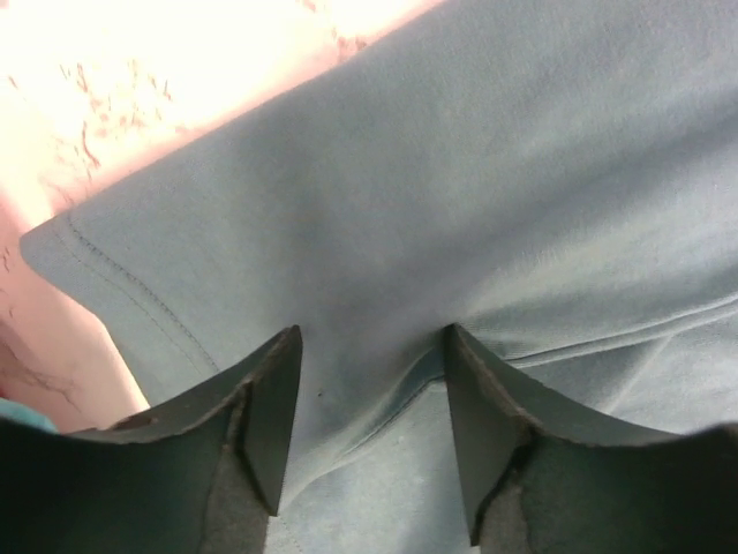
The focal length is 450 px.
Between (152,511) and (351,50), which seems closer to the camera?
(152,511)

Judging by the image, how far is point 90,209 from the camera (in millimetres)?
152

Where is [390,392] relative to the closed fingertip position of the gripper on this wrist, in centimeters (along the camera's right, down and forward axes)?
(0.7, 2.1, 0.9)

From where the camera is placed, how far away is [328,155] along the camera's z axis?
137mm

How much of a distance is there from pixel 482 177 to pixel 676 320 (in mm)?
74

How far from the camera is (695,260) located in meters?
0.131

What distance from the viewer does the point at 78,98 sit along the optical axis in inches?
5.74

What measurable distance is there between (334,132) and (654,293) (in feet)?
0.353

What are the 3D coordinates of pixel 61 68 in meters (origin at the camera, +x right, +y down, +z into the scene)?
(-0.101, -0.068, 0.144)

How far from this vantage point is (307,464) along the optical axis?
17.2 centimetres

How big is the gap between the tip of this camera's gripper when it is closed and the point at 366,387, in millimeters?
21

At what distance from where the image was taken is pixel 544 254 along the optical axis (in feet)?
0.432

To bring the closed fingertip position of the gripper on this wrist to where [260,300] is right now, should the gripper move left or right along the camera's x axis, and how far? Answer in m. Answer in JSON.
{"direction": "left", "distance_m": 0.039}

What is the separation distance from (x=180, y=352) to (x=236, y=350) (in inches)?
0.88

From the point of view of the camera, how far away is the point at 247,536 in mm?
89

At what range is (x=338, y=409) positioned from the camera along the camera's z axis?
161 millimetres

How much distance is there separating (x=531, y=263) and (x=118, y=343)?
6.01 inches

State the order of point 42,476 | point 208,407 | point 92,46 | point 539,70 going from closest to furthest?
point 42,476 → point 208,407 → point 539,70 → point 92,46

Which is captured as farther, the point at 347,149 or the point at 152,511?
the point at 347,149

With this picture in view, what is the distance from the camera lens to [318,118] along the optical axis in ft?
0.436

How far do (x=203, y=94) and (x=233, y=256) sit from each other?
0.052m

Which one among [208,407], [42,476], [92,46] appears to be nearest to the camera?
[42,476]

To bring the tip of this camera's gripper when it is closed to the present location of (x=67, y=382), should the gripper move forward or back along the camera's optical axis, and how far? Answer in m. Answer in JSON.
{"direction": "forward", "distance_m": 0.034}

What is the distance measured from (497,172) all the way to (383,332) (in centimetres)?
6.3

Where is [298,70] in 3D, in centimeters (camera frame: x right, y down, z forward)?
(-2.3, -6.2, 13.4)

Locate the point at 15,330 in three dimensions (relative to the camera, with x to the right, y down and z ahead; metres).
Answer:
(-0.144, 0.021, 0.179)
